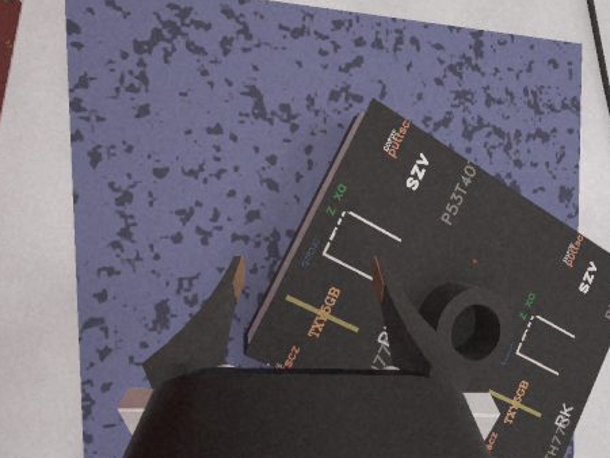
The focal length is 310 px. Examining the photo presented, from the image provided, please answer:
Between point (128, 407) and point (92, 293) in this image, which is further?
point (92, 293)

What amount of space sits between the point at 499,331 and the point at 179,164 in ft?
0.684

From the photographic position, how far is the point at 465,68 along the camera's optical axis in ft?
0.735

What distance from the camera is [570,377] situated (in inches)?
8.28

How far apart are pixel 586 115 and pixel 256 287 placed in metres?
0.288

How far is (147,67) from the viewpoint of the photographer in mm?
180

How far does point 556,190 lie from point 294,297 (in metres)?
0.224

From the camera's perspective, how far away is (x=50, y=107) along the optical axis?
171 millimetres

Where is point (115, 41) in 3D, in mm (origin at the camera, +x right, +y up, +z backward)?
(-106, 104, -177)

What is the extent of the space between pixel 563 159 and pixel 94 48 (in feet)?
1.074

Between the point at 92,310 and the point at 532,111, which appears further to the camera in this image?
the point at 532,111

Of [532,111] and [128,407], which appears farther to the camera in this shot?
[532,111]

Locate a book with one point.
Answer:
(434, 247)

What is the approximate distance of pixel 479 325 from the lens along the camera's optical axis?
0.625 feet

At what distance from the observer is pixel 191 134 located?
0.185 m

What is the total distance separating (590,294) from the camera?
213mm

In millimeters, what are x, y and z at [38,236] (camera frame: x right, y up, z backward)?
(-146, -4, -170)

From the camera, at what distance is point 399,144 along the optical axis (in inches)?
7.16
